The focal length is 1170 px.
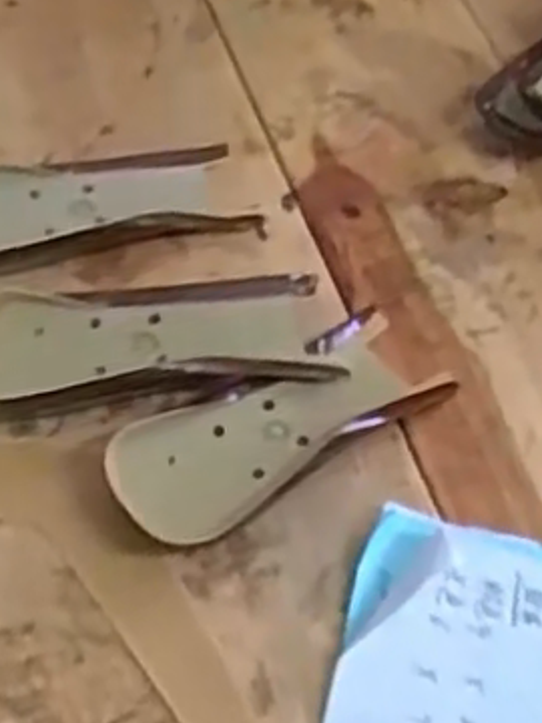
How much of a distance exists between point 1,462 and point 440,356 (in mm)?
160

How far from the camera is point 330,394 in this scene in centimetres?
40.6

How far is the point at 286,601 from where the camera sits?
374 mm

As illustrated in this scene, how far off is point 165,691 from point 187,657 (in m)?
0.01

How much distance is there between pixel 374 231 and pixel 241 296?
76mm

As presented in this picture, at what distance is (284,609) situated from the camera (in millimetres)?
371

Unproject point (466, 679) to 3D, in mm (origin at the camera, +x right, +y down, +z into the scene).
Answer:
(59, 95, 358)

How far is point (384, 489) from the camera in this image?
0.40 m

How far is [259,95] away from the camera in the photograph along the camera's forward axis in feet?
1.69

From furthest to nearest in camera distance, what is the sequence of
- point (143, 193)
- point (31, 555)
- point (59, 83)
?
point (59, 83) → point (143, 193) → point (31, 555)

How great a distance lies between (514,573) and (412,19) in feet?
0.97

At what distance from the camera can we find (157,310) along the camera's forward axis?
16.26 inches

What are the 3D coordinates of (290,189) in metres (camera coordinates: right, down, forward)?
(0.008, -0.071, 0.480)

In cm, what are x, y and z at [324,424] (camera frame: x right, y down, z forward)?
(1.8, 2.1, 39.9)

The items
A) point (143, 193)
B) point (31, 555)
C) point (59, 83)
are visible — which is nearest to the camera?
point (31, 555)

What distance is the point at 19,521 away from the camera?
1.260 feet

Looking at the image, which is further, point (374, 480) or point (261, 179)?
point (261, 179)

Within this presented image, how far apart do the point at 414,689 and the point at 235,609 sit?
59mm

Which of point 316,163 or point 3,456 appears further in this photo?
point 316,163

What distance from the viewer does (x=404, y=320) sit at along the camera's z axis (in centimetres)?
44.2

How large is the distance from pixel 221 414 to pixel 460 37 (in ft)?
0.84

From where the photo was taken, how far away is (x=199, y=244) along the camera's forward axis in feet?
1.51

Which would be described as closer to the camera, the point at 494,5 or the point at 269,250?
the point at 269,250
